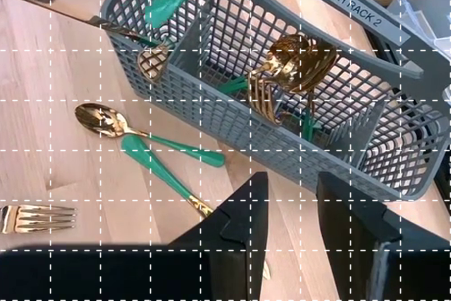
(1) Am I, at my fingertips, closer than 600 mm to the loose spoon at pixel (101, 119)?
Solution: Yes
